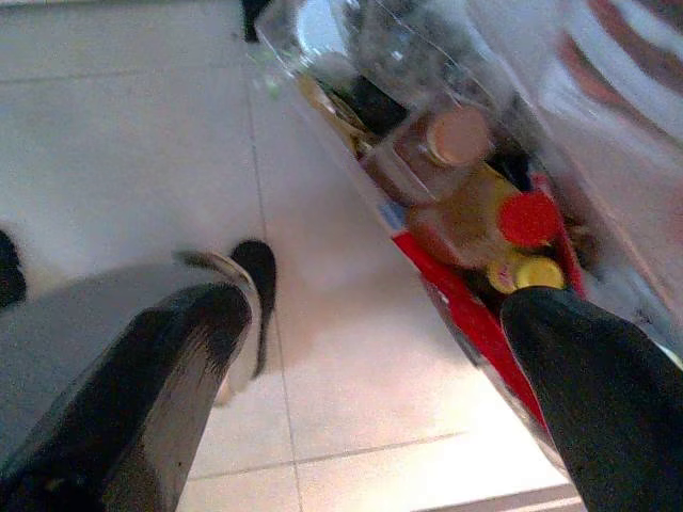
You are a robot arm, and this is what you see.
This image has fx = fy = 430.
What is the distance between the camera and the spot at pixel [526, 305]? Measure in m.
Maybe 0.092 m.

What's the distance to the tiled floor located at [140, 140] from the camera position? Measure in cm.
59.6 cm.

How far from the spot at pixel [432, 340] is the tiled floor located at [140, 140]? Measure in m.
Somewhere around 0.511 m.

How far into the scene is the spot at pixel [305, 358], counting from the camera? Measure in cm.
The camera is 64.1 cm from the spot at pixel [305, 358].

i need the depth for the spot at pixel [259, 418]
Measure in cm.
Somewhere near 64.3 cm.

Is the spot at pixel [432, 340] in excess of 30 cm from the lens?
Yep.

